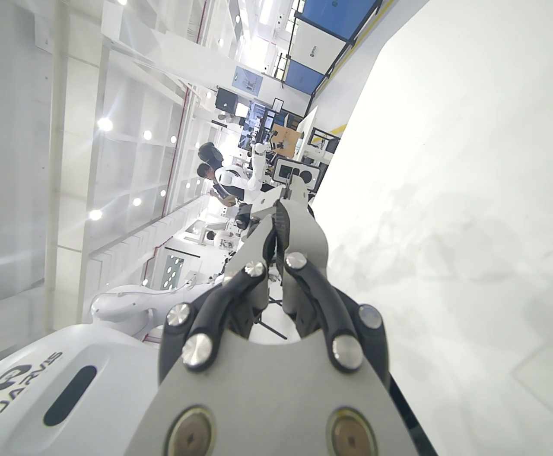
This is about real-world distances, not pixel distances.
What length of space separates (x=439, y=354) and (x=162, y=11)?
5.592 meters

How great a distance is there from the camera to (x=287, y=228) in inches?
4.09

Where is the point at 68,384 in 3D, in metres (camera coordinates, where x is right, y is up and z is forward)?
(-0.290, -0.226, 0.257)

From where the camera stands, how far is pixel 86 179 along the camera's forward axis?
117.64 inches

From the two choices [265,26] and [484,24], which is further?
[265,26]

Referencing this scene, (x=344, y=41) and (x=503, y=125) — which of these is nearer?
(x=503, y=125)

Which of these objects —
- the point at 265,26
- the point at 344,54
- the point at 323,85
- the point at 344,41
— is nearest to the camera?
the point at 344,41

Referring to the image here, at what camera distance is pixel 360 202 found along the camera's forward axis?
1.318 ft

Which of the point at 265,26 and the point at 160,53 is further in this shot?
the point at 265,26

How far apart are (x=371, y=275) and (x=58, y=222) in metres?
4.565

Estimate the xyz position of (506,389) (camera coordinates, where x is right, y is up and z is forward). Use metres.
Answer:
(0.162, -0.122, 0.137)

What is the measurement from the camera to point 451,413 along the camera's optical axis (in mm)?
161

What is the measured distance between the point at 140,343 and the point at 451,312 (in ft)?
1.602

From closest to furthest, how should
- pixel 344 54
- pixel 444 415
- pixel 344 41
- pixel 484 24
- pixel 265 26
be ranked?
pixel 444 415 < pixel 484 24 < pixel 344 41 < pixel 344 54 < pixel 265 26

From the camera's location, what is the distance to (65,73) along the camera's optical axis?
267.6cm

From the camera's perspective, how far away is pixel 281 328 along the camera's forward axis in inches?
98.60

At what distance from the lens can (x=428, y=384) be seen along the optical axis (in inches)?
7.23

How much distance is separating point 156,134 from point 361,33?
443.7 centimetres

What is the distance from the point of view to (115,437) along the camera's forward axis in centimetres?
24.3

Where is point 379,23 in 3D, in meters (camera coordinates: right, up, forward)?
(1.114, 2.179, 2.156)

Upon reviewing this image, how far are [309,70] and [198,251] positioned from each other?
487.3 centimetres

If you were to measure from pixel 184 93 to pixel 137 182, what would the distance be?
2.545 m

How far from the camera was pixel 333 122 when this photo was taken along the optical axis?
2758mm
